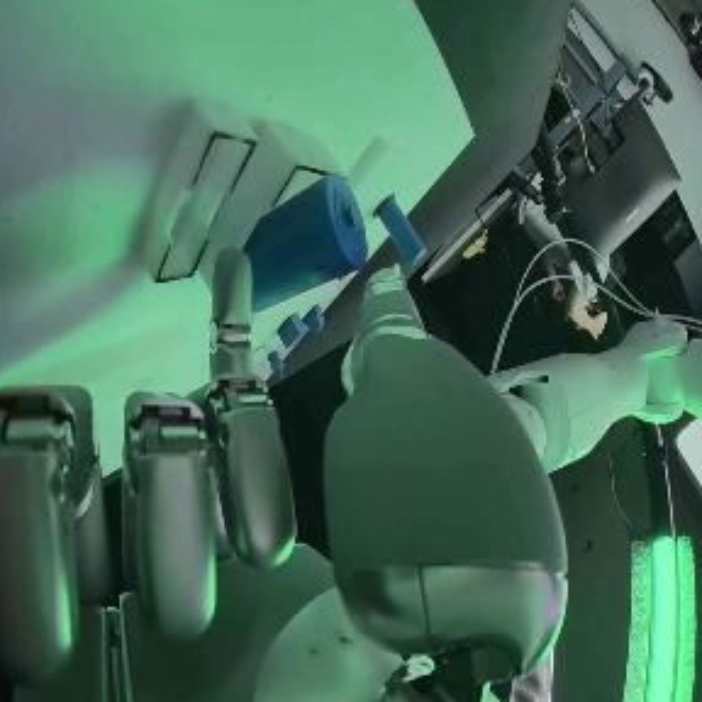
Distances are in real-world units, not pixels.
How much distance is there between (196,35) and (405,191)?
21.8cm

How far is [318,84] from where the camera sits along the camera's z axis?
10.8cm

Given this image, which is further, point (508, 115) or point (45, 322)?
point (508, 115)

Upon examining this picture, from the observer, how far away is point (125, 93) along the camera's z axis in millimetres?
59

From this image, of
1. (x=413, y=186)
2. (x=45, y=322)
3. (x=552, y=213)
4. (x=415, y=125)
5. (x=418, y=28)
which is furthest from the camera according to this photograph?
(x=552, y=213)

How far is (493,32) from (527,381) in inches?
12.12

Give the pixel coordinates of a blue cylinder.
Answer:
(313, 242)

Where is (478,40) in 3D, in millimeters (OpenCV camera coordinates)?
(85, -149, 162)

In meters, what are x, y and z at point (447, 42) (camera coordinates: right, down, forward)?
(0.056, -0.128, 0.143)

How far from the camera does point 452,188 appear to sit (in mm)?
389

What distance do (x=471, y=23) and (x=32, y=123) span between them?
200mm

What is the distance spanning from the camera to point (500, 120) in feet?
1.024

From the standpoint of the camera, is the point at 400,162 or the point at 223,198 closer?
the point at 223,198

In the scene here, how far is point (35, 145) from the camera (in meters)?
0.048

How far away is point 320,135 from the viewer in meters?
0.133

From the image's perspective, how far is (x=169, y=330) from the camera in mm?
163

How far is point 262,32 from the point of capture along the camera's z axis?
76 millimetres

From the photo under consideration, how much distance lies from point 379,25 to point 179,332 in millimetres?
163
